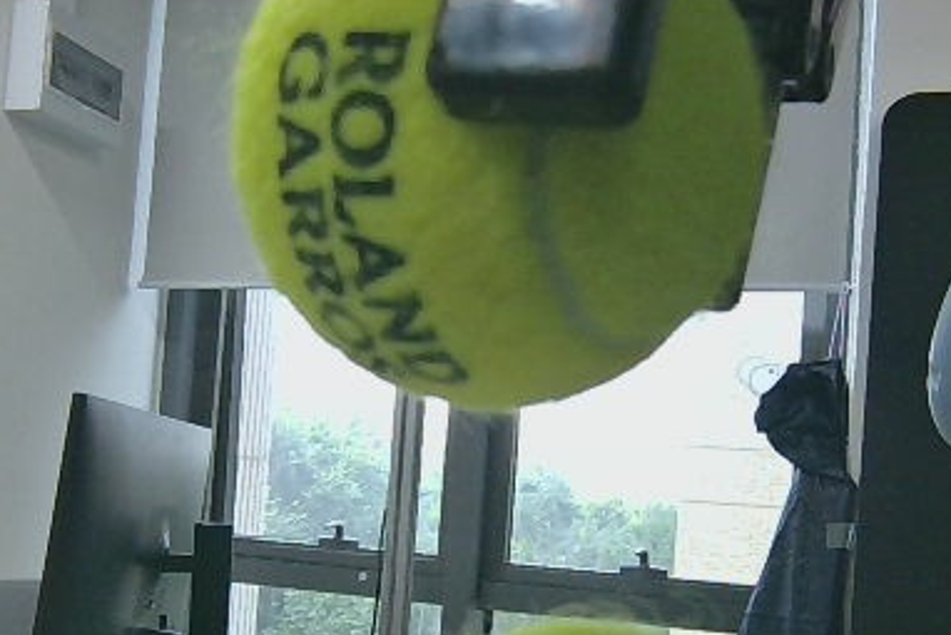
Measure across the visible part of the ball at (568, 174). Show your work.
Real size ~ 6.4 cm
Endpoints: (241, 53), (750, 242)
Size in pixels = sqrt((750 - 241)**2 + (242 - 53)**2) = 543 px
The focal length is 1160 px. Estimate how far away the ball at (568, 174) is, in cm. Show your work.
Depth = focal length * real size / size in pixels = 1160 * 6.4 / 543 = 13.7 cm
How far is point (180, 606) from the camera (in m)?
1.391
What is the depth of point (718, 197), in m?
0.134
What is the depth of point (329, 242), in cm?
13.1
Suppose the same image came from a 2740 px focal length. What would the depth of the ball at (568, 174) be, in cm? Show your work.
Depth = focal length * real size / size in pixels = 2740 * 6.4 / 543 = 32.3 cm
